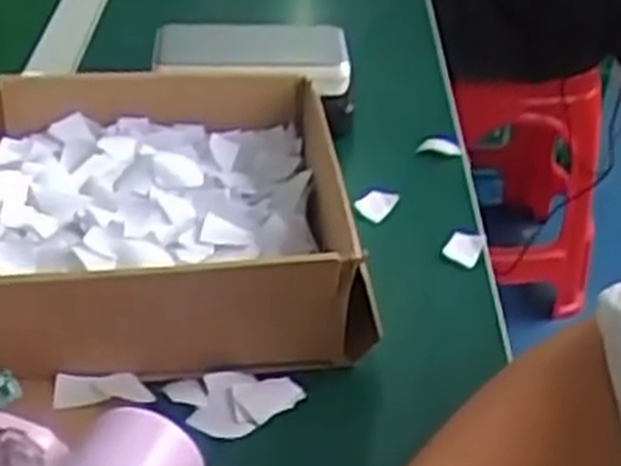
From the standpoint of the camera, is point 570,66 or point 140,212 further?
point 570,66

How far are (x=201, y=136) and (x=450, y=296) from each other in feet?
0.623

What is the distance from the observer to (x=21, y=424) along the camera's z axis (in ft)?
1.402

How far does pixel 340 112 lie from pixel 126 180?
0.199 m

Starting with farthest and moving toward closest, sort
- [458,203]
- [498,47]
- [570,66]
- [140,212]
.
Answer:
[570,66], [498,47], [458,203], [140,212]

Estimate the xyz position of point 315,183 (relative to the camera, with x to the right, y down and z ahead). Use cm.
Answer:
(0.3, -3.0, 60.8)

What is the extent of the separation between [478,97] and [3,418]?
105.8cm

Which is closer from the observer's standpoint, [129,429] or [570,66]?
[129,429]

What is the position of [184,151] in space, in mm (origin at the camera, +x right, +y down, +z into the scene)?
(-79, -51, 623)

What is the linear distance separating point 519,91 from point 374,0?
0.456m

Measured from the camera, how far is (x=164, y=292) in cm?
48.0

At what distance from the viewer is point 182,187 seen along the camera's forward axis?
599mm

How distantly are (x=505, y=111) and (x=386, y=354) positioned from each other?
998 millimetres

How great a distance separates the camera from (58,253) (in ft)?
1.704

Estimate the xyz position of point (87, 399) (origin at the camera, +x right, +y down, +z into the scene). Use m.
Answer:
(-0.114, 0.085, 0.507)

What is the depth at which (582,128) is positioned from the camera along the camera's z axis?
1.571 m

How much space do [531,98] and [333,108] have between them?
0.824 meters

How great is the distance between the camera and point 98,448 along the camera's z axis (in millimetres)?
422

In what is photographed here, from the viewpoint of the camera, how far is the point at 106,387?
1.647 ft

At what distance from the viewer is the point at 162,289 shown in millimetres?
478

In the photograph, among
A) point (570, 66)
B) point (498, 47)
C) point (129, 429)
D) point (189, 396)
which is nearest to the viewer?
point (129, 429)

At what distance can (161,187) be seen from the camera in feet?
1.945

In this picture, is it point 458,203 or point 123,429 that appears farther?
point 458,203
